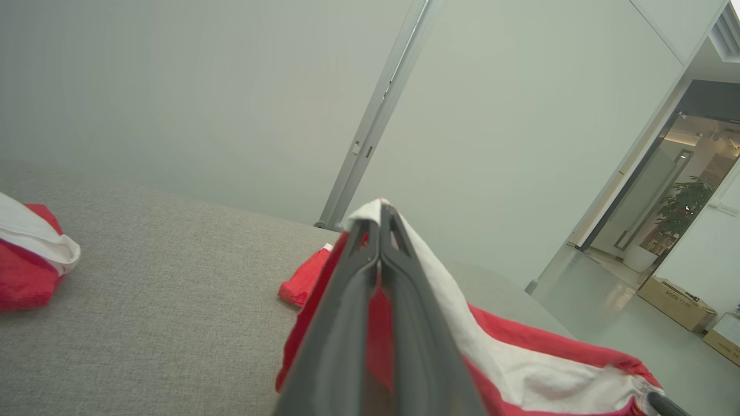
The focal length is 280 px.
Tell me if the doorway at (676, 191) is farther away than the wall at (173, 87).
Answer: Yes.
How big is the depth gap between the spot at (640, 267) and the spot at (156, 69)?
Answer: 2.322m.
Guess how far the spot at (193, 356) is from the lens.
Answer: 0.220m.
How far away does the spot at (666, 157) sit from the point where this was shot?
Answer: 2.820m.
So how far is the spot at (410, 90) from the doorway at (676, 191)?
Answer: 3.763m.
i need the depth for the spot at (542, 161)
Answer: 0.904m.
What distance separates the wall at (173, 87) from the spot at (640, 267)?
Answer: 4.089m.
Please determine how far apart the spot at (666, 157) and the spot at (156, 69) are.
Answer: 4.213m.
